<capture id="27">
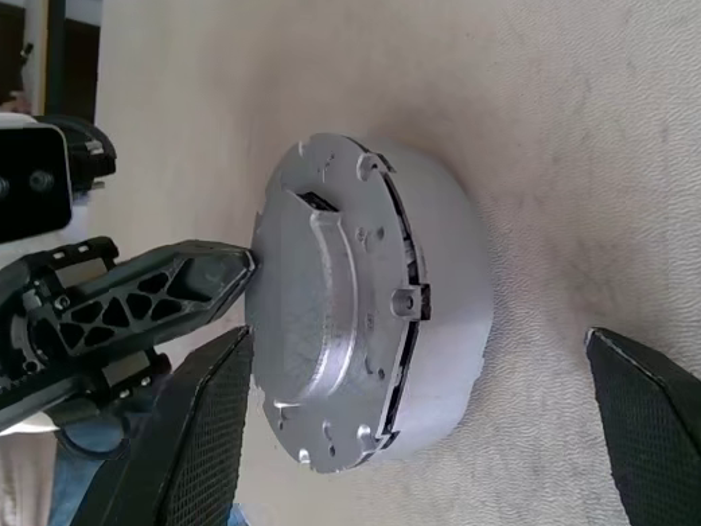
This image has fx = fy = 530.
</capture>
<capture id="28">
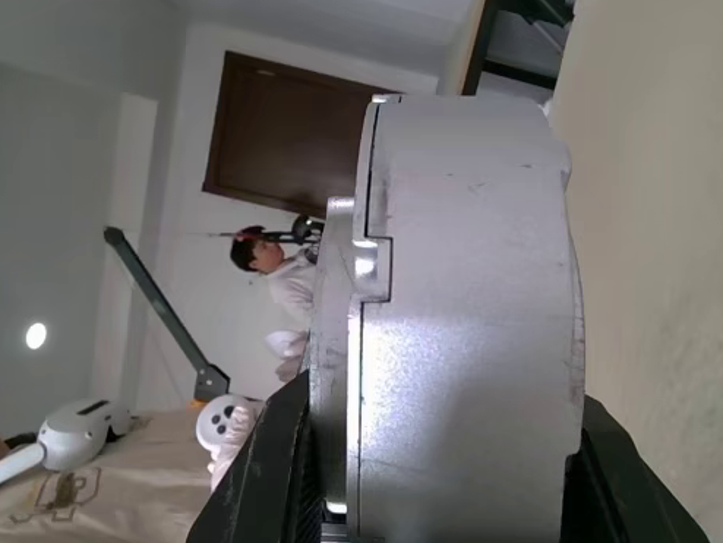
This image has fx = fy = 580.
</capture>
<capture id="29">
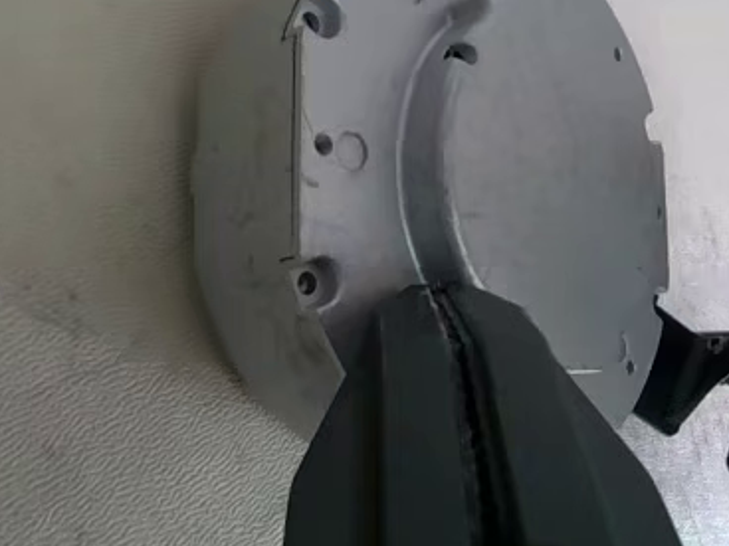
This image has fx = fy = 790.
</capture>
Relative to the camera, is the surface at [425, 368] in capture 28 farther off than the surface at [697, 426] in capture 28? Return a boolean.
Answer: False
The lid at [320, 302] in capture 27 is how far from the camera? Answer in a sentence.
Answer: From where the picture was taken, the lid at [320, 302] in capture 27 is about 0.126 m away.
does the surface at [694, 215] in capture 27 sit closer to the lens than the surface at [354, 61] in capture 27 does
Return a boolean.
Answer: True
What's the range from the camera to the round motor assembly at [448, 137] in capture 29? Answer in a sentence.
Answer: The estimated depth of the round motor assembly at [448, 137] in capture 29 from the camera is 0.106 m.
